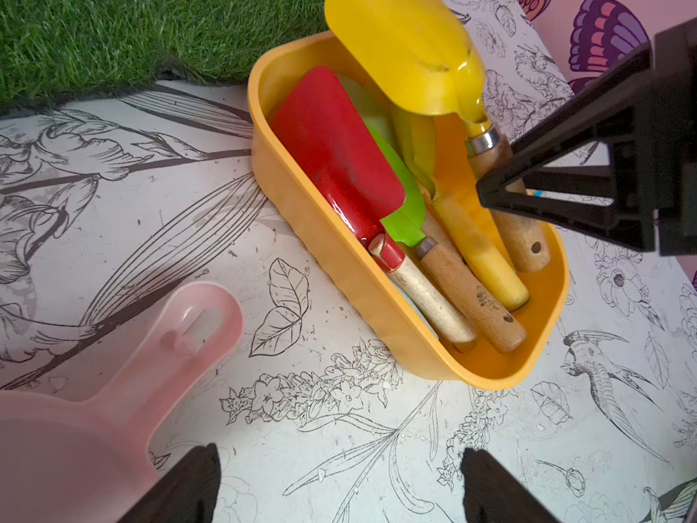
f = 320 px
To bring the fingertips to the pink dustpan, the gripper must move 0.134 m left, 0.039 m down and 0.025 m forward.
